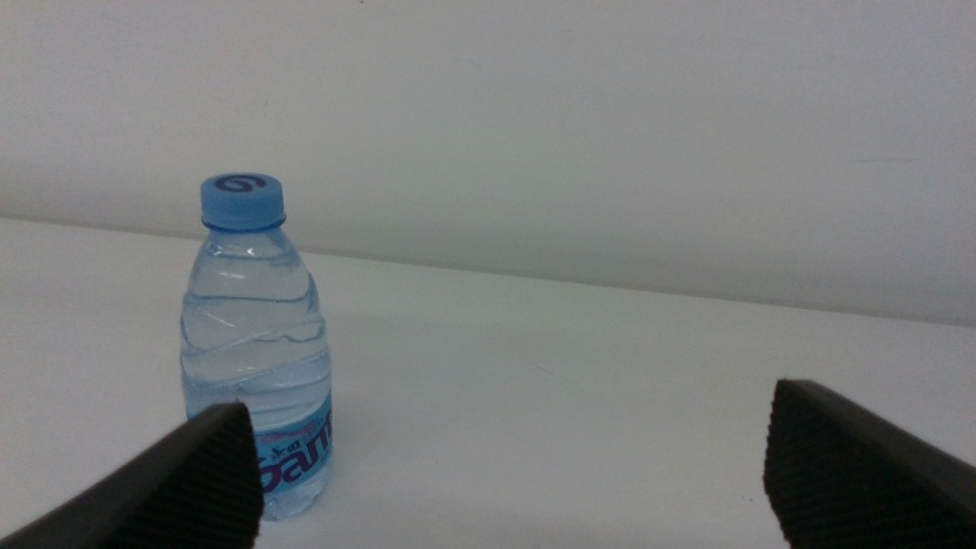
(1) To pick up the blue cap, how wide is it across? Report lengths in centimetres.
Solution: around 3.0 centimeters
